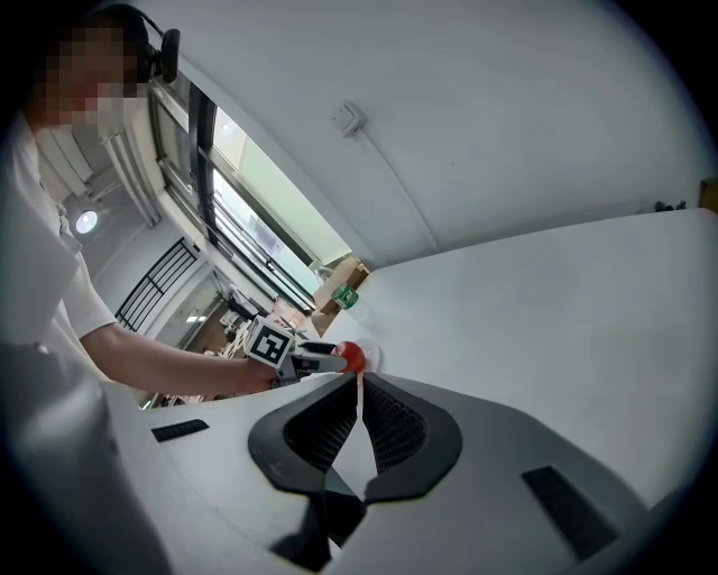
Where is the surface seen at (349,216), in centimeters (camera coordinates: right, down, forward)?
(-4.3, -30.4, 66.1)

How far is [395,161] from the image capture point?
425 millimetres

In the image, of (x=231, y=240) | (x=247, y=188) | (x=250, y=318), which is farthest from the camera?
(x=250, y=318)

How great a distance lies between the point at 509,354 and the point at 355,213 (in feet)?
2.11

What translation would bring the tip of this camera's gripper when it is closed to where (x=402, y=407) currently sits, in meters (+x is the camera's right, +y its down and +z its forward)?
(0.027, 0.002, -0.036)

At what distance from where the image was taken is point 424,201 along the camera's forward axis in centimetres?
47.6

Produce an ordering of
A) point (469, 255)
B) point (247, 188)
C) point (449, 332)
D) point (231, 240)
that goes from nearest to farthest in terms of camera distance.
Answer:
point (449, 332) → point (469, 255) → point (247, 188) → point (231, 240)

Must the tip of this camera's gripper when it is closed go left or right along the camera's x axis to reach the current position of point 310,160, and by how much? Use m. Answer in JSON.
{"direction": "left", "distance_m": 0.181}

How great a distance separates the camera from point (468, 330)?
0.849 feet

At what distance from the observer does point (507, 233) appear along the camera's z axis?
0.39m

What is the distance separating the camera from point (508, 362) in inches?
6.99

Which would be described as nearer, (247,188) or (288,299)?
(247,188)

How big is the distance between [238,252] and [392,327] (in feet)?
9.43

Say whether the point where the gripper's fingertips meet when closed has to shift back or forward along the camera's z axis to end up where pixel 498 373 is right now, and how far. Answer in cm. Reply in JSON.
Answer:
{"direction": "forward", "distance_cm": 7.2}

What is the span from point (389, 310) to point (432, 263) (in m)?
0.19

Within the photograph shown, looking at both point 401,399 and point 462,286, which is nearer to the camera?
point 401,399

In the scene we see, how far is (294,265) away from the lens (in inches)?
70.51

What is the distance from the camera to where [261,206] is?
4.250 feet

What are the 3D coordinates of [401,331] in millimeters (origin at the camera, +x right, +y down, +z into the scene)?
(93, 94, 372)

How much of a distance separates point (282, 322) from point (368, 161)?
8.694 ft

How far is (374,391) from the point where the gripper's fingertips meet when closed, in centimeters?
2.3

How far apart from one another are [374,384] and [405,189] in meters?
0.55

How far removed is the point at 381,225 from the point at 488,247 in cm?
38.4

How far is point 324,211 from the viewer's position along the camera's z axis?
68.7 centimetres

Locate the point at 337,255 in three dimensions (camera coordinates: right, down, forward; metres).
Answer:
(-0.183, -0.280, 1.337)

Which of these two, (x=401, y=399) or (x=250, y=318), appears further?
(x=250, y=318)

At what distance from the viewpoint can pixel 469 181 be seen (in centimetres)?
36.3
